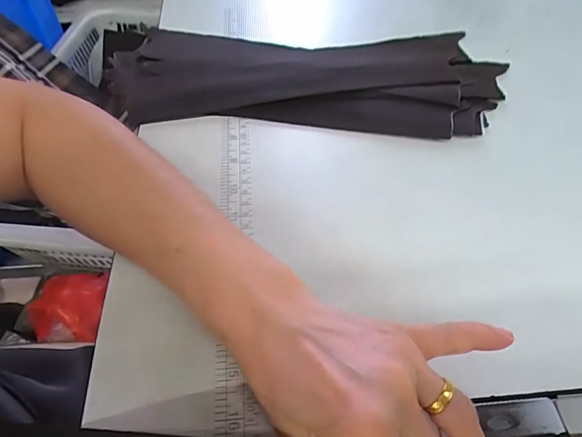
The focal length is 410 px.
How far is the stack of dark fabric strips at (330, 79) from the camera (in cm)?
36.9
